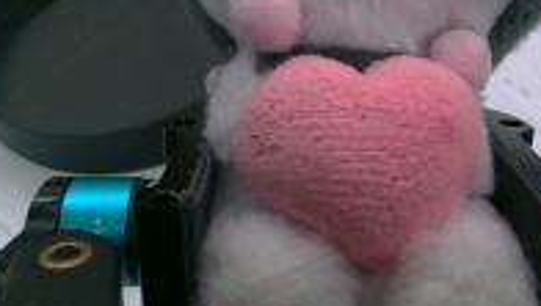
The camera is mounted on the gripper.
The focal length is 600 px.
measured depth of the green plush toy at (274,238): not in the image
plush toy (x, y): (349,70)
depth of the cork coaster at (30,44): no cork coaster in view
